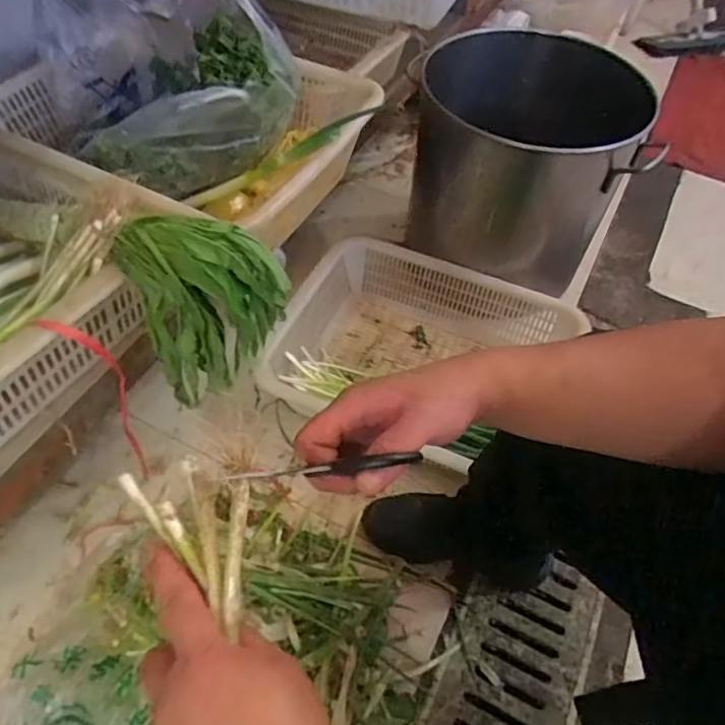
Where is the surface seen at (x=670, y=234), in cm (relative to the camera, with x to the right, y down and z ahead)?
(72.2, -30.1, 138.2)

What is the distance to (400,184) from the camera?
1509mm

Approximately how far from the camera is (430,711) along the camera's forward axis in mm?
795

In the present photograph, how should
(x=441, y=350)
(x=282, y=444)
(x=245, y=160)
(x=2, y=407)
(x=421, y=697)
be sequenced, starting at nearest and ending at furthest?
1. (x=2, y=407)
2. (x=421, y=697)
3. (x=245, y=160)
4. (x=282, y=444)
5. (x=441, y=350)

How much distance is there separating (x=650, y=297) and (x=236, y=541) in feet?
4.033

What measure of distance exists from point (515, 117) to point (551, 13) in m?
0.766

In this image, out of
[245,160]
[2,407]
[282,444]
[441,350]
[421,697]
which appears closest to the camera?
[2,407]

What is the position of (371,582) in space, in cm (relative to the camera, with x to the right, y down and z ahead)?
(1.3, 32.2, 87.0)

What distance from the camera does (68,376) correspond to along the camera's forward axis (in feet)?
2.436

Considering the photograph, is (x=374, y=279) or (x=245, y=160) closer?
(x=245, y=160)

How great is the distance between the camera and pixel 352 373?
1.119 metres

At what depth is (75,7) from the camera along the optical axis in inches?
35.92

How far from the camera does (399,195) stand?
1.495 meters

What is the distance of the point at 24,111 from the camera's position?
3.041ft

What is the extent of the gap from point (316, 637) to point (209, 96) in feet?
2.370

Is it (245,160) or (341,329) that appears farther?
(341,329)

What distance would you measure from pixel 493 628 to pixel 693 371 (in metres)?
0.609

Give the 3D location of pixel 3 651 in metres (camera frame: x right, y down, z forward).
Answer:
(-0.495, 0.398, 0.819)

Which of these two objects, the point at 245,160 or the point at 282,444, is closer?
the point at 245,160

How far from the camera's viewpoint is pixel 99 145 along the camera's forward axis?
2.604ft

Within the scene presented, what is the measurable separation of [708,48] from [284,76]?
1.963 meters

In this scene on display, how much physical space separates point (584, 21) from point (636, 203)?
743mm

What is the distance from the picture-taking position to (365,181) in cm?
149.5
